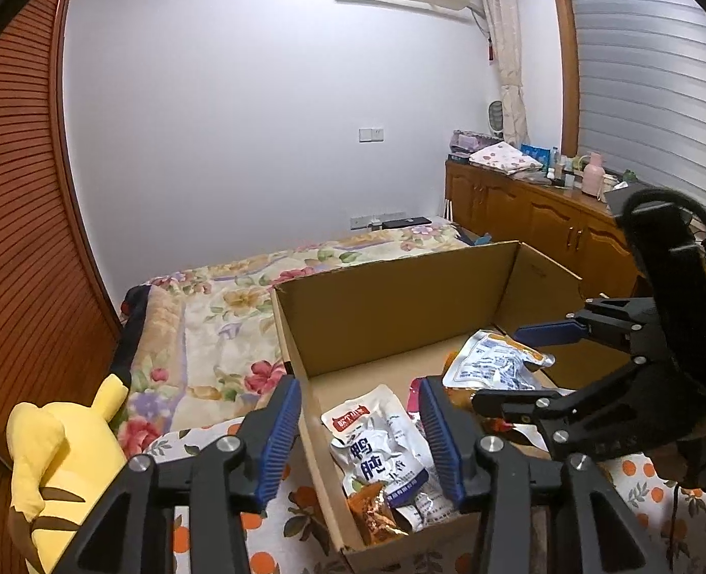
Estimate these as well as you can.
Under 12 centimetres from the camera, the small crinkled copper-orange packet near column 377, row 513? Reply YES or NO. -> NO
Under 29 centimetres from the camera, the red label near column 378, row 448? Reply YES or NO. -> YES
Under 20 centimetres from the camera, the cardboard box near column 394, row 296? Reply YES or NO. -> NO
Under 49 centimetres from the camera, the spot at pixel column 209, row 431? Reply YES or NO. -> YES
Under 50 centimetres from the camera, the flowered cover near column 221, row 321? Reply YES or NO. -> NO
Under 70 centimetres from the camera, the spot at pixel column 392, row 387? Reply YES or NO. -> YES
